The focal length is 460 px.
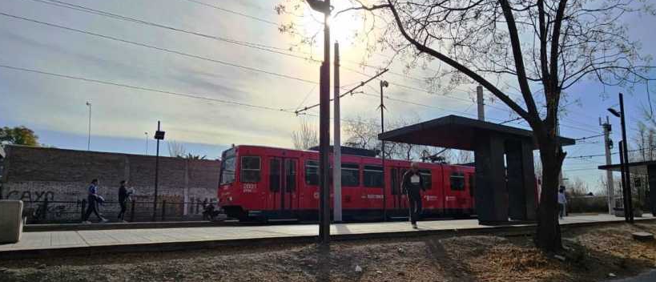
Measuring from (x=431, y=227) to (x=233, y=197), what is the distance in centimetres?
786

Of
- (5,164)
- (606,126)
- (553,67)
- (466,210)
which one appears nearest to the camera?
(553,67)

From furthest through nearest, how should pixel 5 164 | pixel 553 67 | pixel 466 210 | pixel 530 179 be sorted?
pixel 5 164, pixel 466 210, pixel 530 179, pixel 553 67

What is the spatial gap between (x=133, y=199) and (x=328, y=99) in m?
26.5

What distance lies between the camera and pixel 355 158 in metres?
19.6

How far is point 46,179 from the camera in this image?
96.0 ft

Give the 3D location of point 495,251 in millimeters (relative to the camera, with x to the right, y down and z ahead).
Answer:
(3555, 2353, 9623)

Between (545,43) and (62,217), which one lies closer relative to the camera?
(545,43)

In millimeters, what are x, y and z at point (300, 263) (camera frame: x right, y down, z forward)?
(-429, 1967, 7495)

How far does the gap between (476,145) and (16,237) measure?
500 inches

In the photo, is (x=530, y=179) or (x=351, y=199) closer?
(x=530, y=179)

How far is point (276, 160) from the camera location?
57.2 feet

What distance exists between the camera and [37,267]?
5.96m

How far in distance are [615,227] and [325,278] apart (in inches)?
541

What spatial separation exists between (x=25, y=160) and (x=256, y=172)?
19.5 meters

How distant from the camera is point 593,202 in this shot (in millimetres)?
47552

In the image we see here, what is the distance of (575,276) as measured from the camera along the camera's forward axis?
8.45 meters

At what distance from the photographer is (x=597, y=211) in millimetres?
45961

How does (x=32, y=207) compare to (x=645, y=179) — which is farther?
(x=645, y=179)

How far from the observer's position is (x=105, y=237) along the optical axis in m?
8.58

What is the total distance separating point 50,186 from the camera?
2927 cm

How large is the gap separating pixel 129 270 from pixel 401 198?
1625 centimetres

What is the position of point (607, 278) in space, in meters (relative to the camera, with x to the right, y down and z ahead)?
(5.37, 2.64, 8.59)
